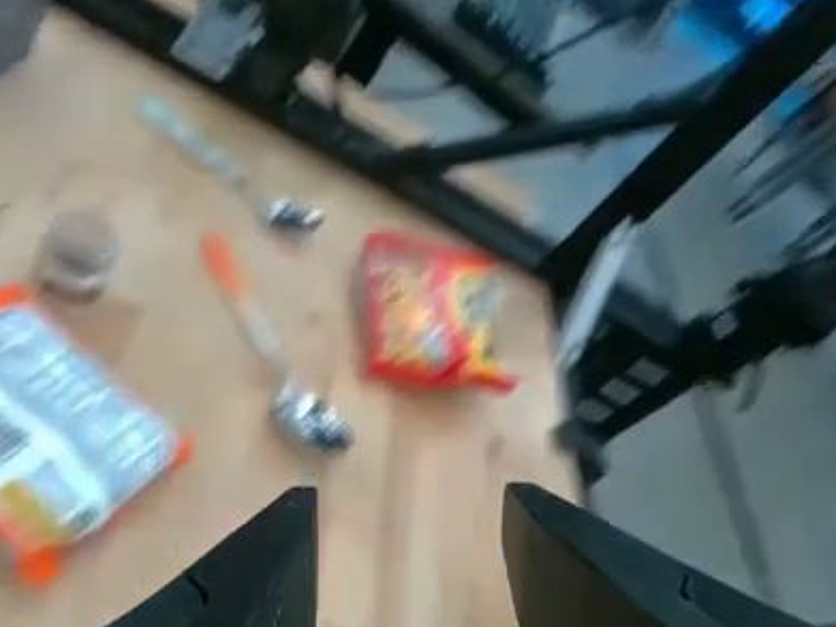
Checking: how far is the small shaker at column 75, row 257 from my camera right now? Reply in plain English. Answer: The distance between the lens and the small shaker at column 75, row 257 is 37.8cm.
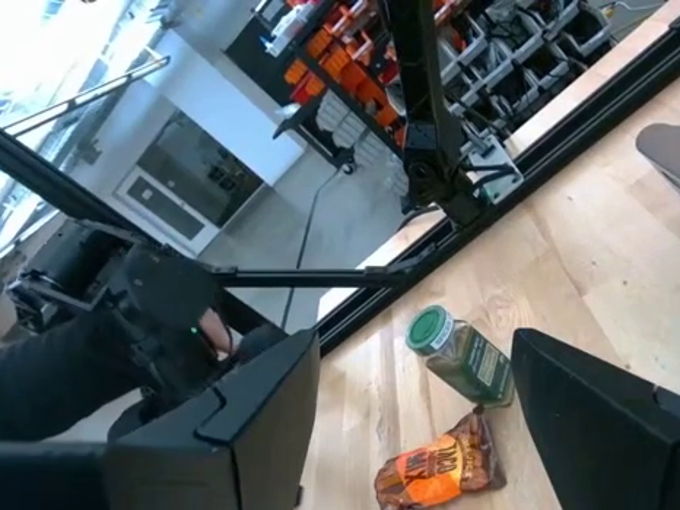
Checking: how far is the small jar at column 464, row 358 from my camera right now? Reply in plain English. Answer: The distance between the lens and the small jar at column 464, row 358 is 39.7cm.
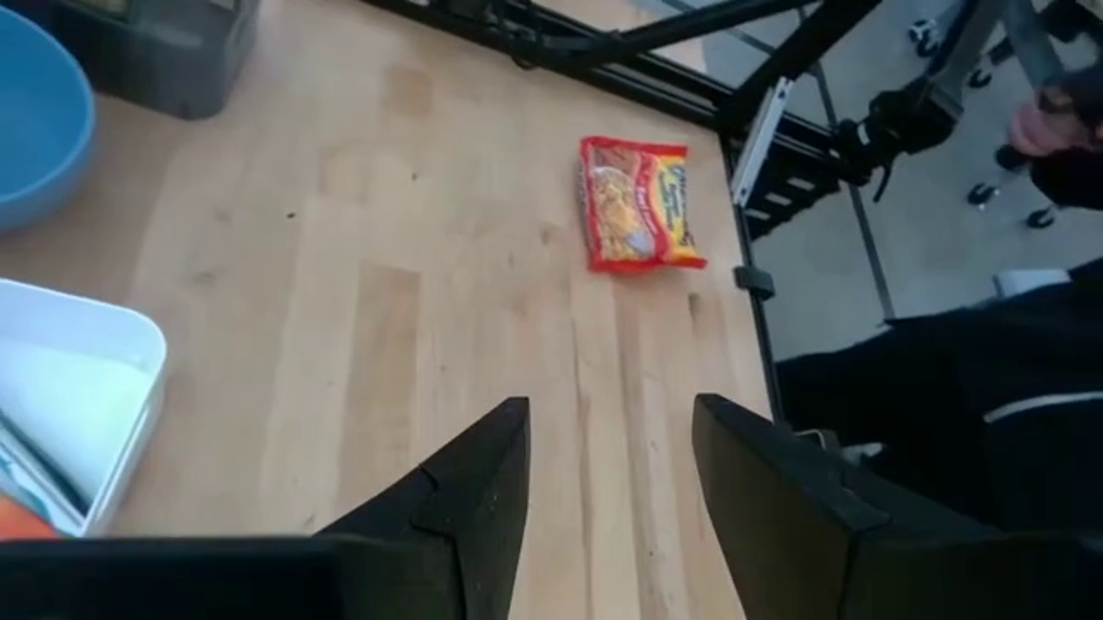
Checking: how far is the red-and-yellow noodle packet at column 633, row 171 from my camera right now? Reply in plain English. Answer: The distance between the lens and the red-and-yellow noodle packet at column 633, row 171 is 56.4cm.
